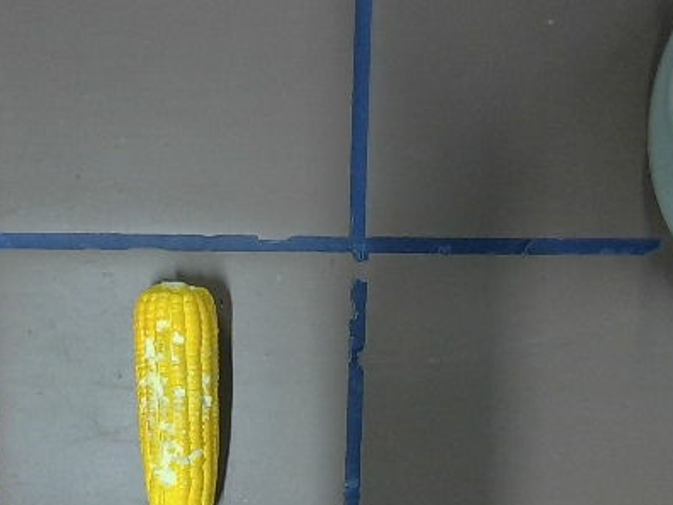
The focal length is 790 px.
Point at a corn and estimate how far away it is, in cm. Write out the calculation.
Location: (180, 425)
Endpoints: (138, 428), (218, 426)
Size in pixels = √((218 − 138)² + (428 − 426)²) = 80 px
Physical size ≈ 4.9 cm
Depth = focal length × physical size ÷ size in pixels = 790 × 4.9 ÷ 80 = 48.4 cm
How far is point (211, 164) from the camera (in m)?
0.48
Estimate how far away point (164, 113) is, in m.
0.48
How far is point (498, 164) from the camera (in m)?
0.48
